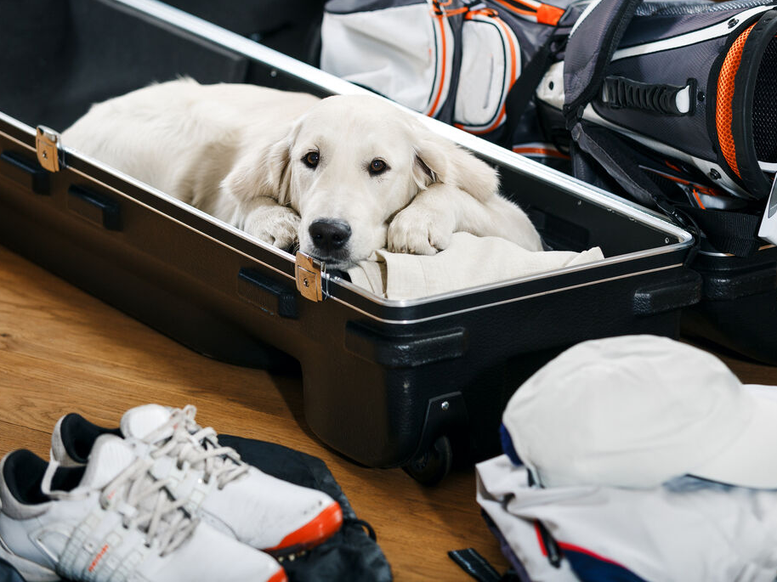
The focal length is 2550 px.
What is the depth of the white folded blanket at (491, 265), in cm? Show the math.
Edge pixels: (371, 292), (596, 247)
True size parallel to the image plane ≈ 26.3 cm
Size in the image = √((596 - 371)² + (292 - 247)²) = 229 px
Distance from the camera = focal length × true size / size in the image = 2550 × 26.3 / 229 = 292.9 cm
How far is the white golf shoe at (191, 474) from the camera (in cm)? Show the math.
Edge pixels: (70, 413), (339, 528)
True size parallel to the image plane ≈ 31.4 cm
Size in the image = √((339 - 70)² + (528 - 413)²) = 293 px
Distance from the camera = focal length × true size / size in the image = 2550 × 31.4 / 293 = 273.3 cm
